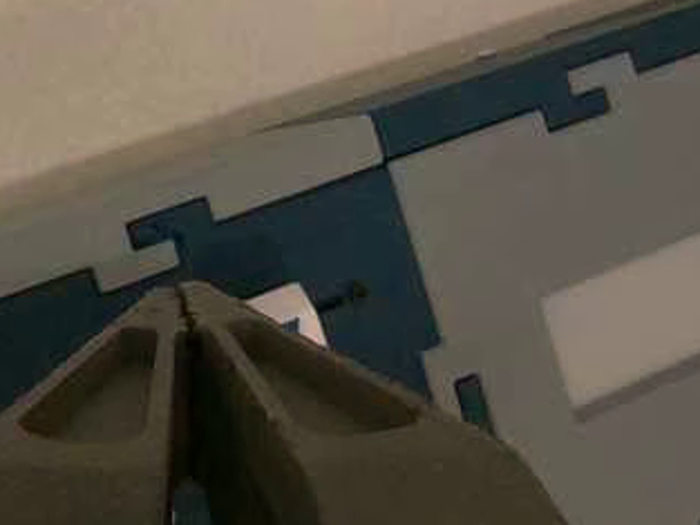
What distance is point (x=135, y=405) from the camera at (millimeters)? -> 97
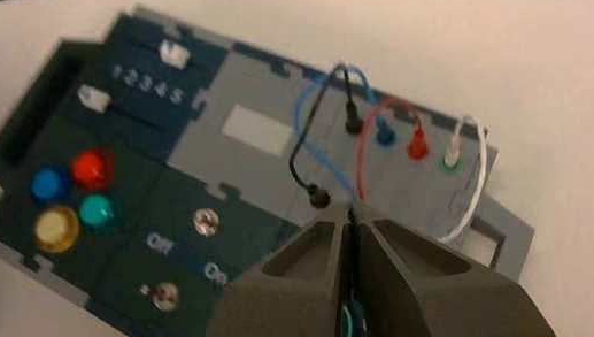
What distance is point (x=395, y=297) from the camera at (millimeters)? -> 90
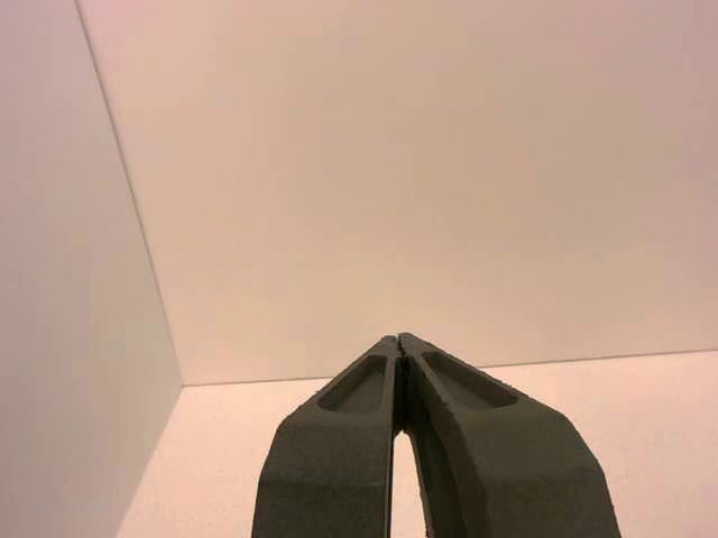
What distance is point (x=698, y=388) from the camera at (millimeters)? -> 589
